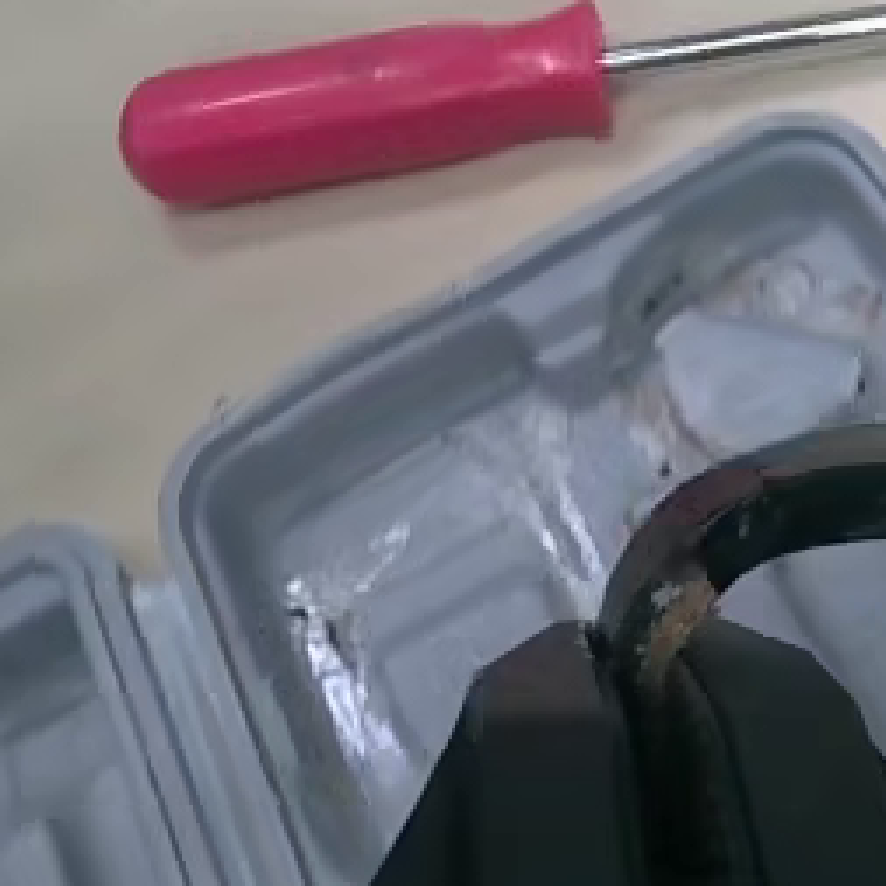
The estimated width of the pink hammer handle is 2.3 cm.
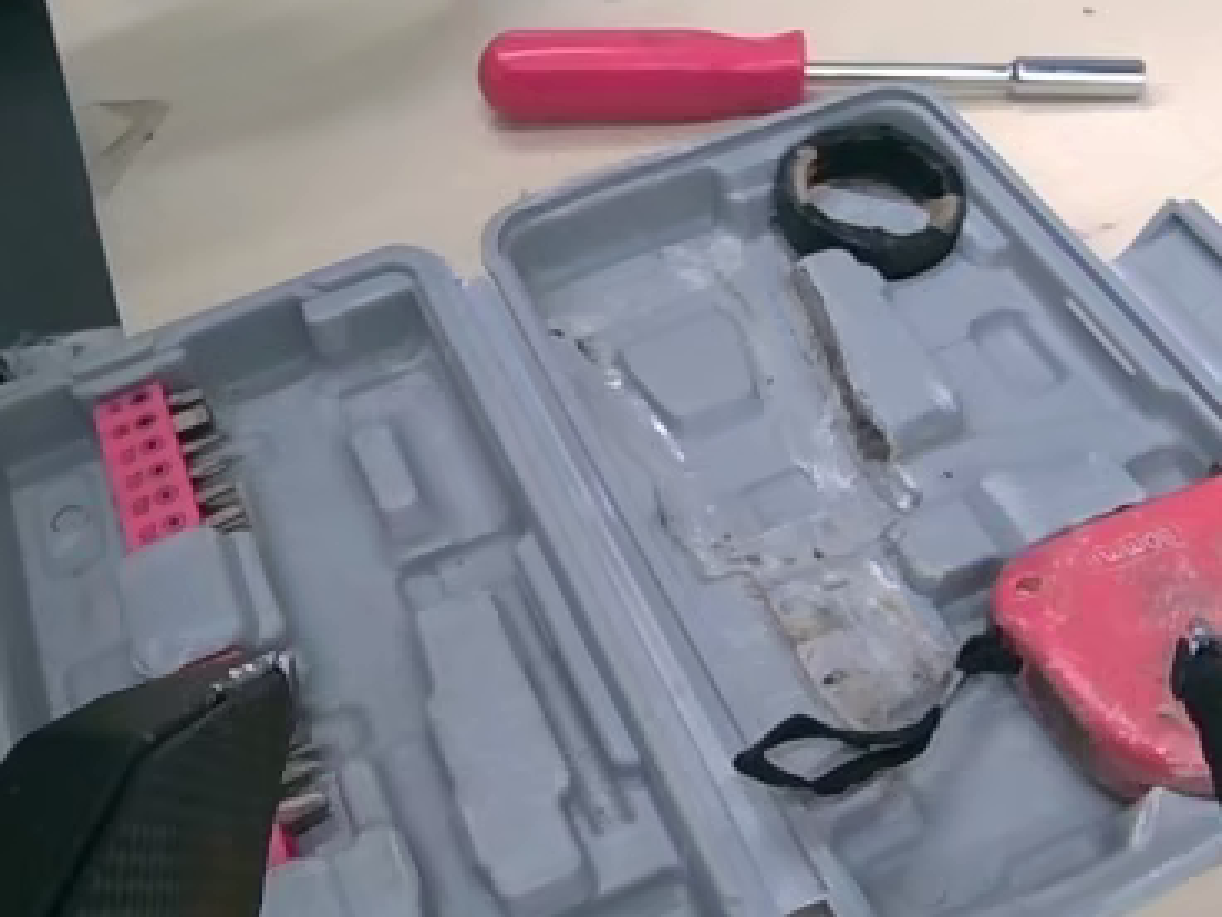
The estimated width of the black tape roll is 4.5 cm.
